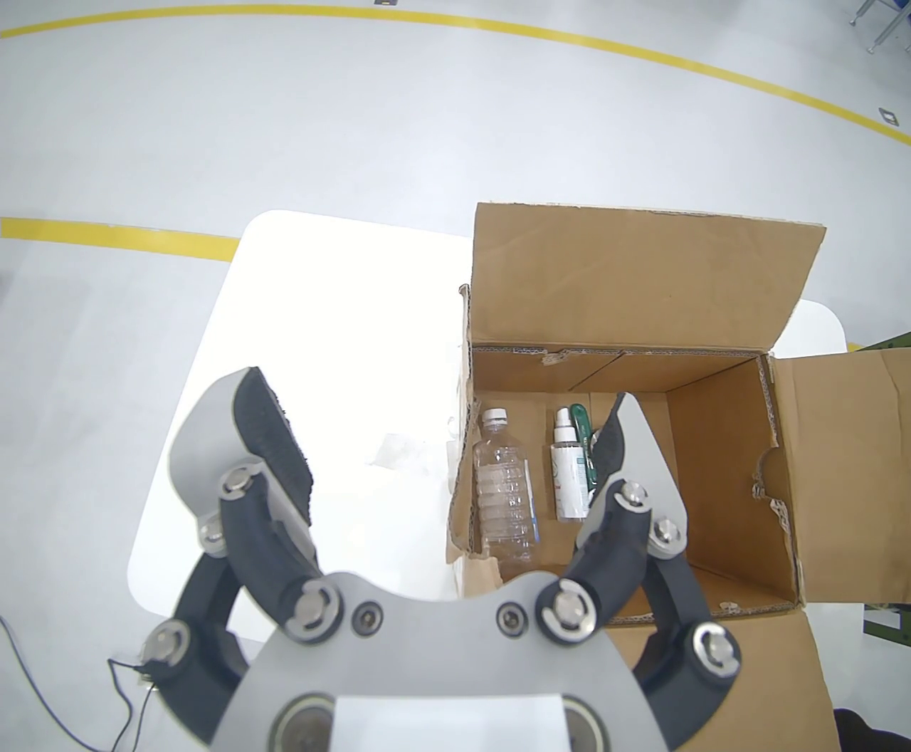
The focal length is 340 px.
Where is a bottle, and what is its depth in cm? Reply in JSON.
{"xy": [567, 458], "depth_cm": 41.4}
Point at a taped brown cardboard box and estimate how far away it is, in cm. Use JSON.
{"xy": [788, 461], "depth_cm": 28.9}
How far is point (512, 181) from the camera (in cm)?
129.7
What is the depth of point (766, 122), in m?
1.443
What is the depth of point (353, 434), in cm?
45.3
